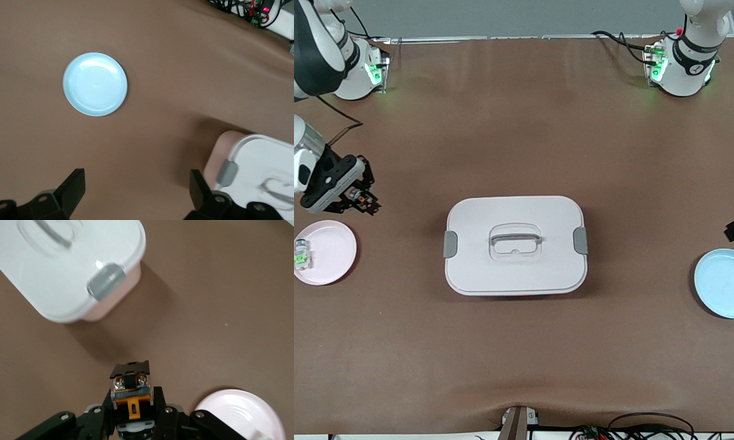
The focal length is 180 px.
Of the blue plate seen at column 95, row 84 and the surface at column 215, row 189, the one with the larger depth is the blue plate seen at column 95, row 84.
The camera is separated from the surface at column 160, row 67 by 21.2 inches.
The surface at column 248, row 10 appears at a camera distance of 20.3 inches.
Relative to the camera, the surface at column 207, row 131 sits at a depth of 22.8 inches.
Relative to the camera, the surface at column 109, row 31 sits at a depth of 20.2 inches.
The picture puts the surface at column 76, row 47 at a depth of 20.3 inches.
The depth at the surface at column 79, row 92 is 20.9 inches.
